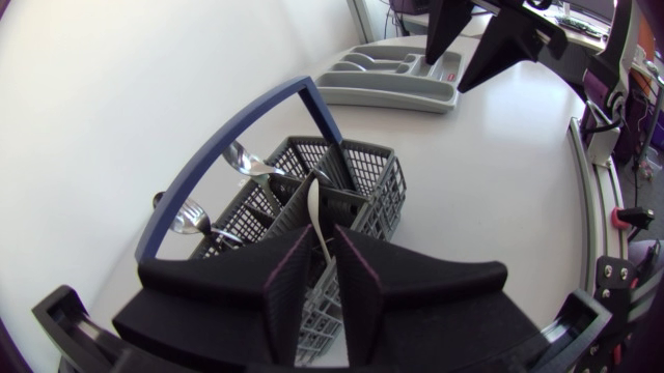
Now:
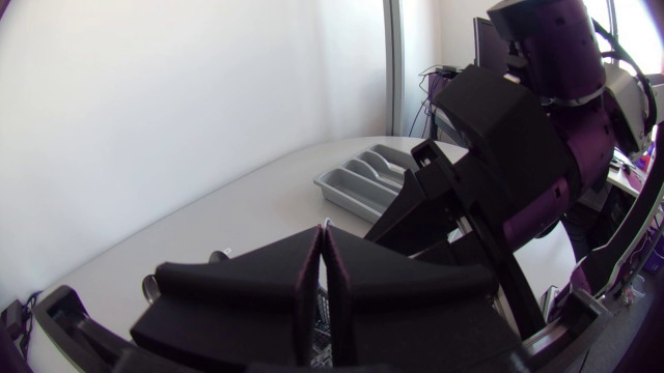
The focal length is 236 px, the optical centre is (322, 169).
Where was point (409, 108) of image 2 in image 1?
[376, 20]
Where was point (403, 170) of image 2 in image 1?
[388, 61]
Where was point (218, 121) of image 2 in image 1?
[197, 77]
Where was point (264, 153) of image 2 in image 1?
[250, 94]
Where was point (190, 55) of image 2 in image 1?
[151, 28]
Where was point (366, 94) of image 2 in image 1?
[330, 17]
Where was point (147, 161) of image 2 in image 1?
[141, 138]
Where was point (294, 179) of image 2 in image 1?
[287, 103]
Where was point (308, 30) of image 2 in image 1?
out of view
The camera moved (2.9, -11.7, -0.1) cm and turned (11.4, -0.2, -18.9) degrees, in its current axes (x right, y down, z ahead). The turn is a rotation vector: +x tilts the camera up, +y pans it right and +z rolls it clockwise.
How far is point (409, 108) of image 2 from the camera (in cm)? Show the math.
Match in image 1: (376, 20)
Lens distortion: too large to triangulate
Depth ≈ 143.7 cm
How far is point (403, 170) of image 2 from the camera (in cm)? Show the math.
Match in image 1: (388, 61)
Lens distortion: too large to triangulate
Depth ≈ 66.5 cm
